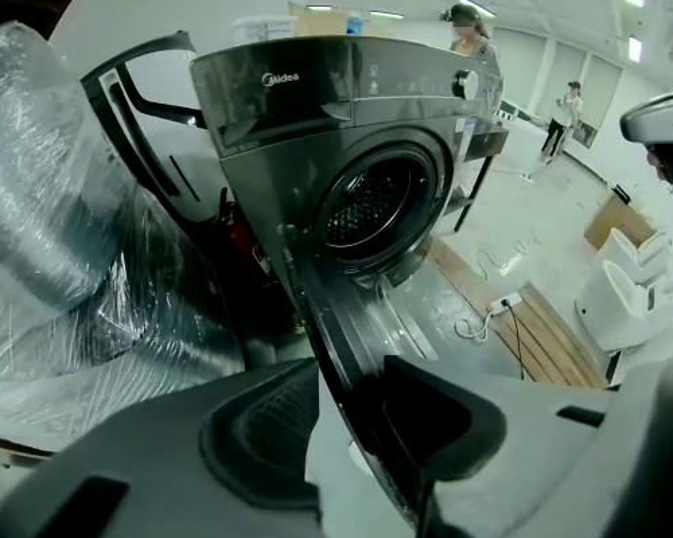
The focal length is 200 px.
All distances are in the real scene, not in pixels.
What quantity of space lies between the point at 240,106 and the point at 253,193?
127mm

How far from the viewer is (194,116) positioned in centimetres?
59.9

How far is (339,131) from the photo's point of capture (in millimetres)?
277

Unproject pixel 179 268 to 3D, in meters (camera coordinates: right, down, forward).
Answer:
(-0.360, 0.001, 0.407)

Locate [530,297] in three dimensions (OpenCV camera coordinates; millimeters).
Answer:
(1233, 200, 973)

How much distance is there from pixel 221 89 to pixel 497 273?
166.6 centimetres

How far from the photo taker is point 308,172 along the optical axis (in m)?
0.31

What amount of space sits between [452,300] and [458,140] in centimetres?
69.2

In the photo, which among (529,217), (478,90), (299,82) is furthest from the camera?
(529,217)

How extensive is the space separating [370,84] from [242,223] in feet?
1.83

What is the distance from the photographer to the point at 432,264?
0.97 meters

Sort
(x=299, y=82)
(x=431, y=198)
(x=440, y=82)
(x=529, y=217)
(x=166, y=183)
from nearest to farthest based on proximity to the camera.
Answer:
(x=299, y=82) → (x=440, y=82) → (x=431, y=198) → (x=166, y=183) → (x=529, y=217)

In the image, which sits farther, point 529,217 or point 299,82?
point 529,217

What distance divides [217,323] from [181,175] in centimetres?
66.9

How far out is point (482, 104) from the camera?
1.139 ft

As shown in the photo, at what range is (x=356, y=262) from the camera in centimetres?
63.1

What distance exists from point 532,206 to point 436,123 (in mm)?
2401

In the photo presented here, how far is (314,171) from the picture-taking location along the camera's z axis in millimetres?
313

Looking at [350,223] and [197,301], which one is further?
[350,223]

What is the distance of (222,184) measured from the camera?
2.818 ft

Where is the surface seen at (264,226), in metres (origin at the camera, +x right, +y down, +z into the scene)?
(-0.130, -0.076, 0.354)

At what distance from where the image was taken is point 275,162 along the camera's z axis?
0.905 ft

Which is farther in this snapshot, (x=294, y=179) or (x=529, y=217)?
(x=529, y=217)
